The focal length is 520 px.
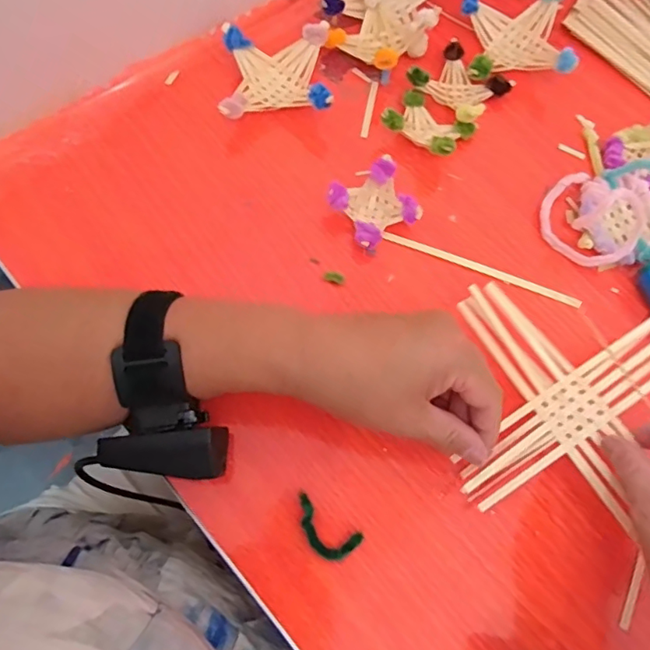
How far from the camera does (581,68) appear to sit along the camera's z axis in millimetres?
463

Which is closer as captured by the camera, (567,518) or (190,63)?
(567,518)

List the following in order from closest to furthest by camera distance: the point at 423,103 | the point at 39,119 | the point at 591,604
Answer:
the point at 591,604, the point at 39,119, the point at 423,103

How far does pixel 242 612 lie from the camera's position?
0.334 m

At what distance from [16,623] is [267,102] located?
1.239ft

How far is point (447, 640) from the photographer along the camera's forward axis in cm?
30.5

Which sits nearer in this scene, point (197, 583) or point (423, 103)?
point (197, 583)

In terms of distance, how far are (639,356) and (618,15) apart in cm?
33.7

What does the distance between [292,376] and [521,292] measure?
8.20 inches

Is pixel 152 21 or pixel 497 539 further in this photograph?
pixel 152 21

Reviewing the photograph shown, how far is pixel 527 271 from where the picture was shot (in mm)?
393

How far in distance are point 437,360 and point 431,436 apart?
48 millimetres

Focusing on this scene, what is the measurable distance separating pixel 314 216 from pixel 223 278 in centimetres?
8.8

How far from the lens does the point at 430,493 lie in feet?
1.091

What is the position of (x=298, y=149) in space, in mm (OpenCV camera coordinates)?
(-22, -144, 429)

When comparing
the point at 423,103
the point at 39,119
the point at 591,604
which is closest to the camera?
the point at 591,604

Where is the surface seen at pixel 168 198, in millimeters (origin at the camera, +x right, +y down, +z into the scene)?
(-119, -97, 396)

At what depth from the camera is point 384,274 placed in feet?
1.246

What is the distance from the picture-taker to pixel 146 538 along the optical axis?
358mm

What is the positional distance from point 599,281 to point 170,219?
1.057ft

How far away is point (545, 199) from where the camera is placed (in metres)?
0.404

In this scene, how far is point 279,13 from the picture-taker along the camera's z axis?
0.460 metres

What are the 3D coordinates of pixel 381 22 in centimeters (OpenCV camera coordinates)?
(4.9, -26.3, 45.4)
